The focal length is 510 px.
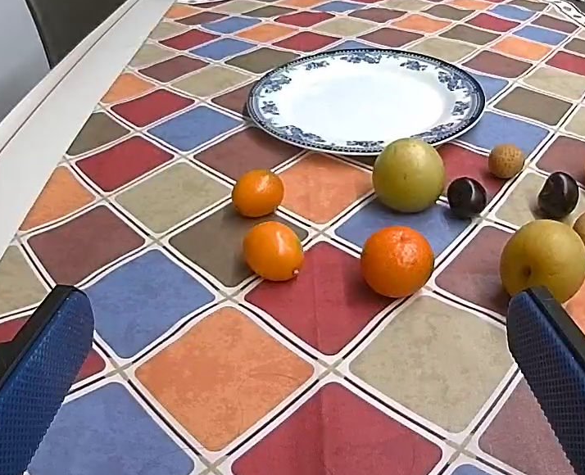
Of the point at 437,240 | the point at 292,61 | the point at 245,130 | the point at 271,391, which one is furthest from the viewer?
the point at 292,61

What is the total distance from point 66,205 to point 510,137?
0.36 meters

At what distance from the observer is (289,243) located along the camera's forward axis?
11.24 inches

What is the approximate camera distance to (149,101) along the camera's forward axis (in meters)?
0.50

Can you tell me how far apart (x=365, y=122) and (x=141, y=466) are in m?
0.33

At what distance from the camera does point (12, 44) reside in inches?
46.42

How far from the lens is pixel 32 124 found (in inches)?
19.00

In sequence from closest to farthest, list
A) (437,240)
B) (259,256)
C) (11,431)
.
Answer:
(11,431) < (259,256) < (437,240)

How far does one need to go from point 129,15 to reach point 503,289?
77.1 centimetres

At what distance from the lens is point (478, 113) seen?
398 mm

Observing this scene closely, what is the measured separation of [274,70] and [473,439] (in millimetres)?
409

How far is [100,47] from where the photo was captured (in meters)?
0.65

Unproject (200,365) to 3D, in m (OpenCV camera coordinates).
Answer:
(-0.047, 0.067, 0.252)

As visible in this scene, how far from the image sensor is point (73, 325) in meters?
0.10

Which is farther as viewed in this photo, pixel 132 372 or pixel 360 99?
pixel 360 99

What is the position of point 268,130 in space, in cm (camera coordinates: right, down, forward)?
(-2.0, -8.6, 40.2)

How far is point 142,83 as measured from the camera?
1.768ft

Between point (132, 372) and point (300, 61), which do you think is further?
point (300, 61)

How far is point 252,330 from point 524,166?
0.24m

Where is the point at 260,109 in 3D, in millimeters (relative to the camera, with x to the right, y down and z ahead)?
(-29, -113, 435)

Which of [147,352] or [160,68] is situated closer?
[147,352]

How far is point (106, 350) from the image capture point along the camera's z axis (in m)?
0.26

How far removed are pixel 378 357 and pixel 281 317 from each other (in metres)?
0.06
